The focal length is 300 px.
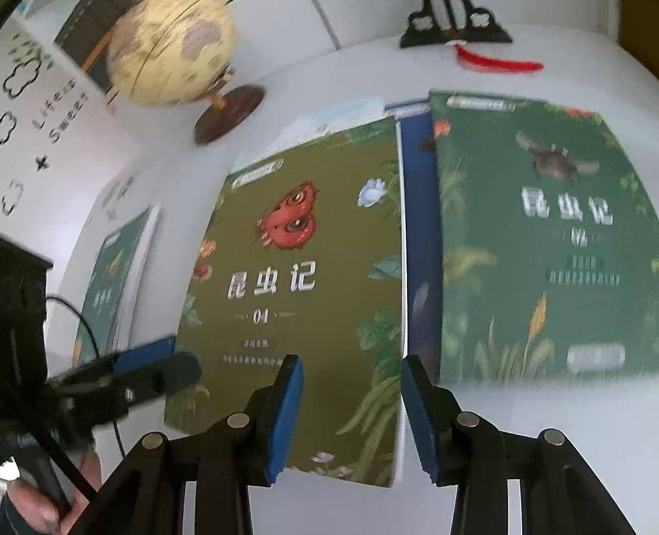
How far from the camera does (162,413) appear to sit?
0.676 feet

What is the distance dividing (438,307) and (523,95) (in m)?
0.235

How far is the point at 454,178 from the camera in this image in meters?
0.159

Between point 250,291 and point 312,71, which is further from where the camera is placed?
point 312,71

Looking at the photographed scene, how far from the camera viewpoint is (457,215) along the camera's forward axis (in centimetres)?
14.7

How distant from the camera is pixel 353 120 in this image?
0.220m

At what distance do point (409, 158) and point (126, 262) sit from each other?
13.01 inches

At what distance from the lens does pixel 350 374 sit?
12.7cm

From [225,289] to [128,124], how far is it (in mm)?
621

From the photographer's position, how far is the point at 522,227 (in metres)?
0.133

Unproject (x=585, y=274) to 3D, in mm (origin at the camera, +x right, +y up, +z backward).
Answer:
(132, -1, -110)

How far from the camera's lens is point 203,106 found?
19.68 inches

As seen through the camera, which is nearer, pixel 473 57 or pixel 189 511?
pixel 189 511

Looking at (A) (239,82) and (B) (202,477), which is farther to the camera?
(A) (239,82)

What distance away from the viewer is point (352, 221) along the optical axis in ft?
0.541

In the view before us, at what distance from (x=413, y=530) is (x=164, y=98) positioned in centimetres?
49.0

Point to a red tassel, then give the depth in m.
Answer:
(496,64), 0.230 m

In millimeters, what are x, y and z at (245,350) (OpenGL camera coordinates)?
(-48, -46, -159)
